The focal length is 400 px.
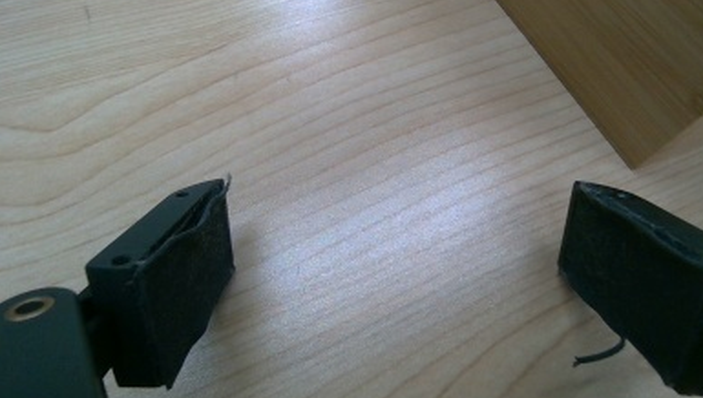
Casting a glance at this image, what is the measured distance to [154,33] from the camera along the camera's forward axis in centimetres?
13.7

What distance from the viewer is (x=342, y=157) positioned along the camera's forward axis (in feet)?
0.38

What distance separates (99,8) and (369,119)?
109 mm

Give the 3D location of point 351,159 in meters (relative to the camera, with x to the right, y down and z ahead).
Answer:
(0.000, -0.011, 0.115)

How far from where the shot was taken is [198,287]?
7.5 cm

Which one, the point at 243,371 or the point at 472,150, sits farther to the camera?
the point at 472,150

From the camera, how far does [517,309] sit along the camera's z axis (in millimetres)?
96

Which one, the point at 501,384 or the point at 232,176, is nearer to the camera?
the point at 501,384

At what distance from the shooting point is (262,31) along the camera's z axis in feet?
0.45

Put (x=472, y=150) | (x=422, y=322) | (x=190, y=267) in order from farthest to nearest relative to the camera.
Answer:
1. (x=472, y=150)
2. (x=422, y=322)
3. (x=190, y=267)

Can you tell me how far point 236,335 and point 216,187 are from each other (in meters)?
0.04

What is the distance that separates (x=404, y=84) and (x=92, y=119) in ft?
0.32

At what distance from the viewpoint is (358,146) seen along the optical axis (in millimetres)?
117

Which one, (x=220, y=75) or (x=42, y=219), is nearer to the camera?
(x=42, y=219)

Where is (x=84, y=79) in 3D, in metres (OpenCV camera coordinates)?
(-0.086, -0.039, 0.128)

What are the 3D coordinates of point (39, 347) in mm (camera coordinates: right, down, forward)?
(-41, 20, 52)

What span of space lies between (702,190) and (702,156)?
0.039 ft

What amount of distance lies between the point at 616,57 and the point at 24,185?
0.548 ft

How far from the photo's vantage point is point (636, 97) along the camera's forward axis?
0.336ft

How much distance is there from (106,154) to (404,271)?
0.09m

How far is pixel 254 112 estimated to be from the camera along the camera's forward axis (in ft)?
0.40

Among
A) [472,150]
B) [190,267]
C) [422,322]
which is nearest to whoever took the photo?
[190,267]

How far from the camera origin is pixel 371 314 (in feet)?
0.32
